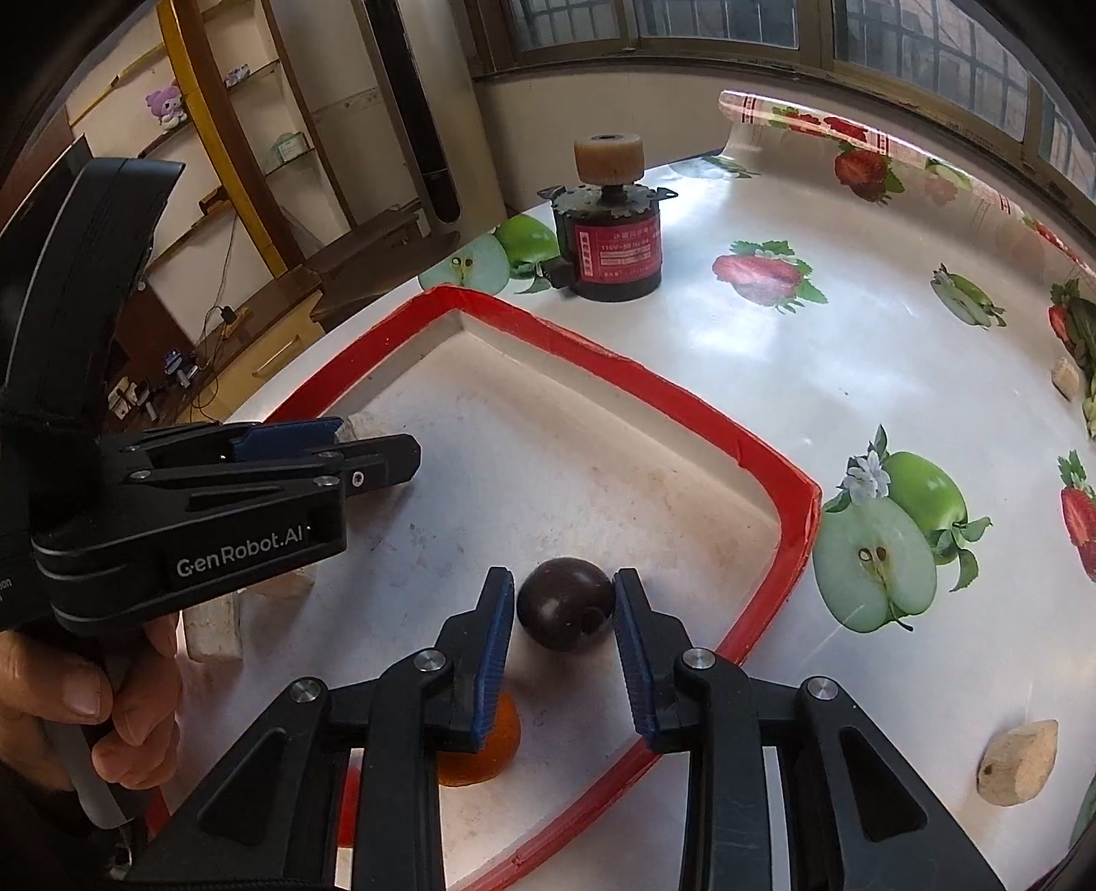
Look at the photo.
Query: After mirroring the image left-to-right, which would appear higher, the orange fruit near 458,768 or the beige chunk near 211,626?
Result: The beige chunk
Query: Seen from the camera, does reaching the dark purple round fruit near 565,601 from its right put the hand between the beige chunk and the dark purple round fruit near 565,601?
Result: No
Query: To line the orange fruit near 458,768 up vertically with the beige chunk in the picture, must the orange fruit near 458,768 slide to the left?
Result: Yes
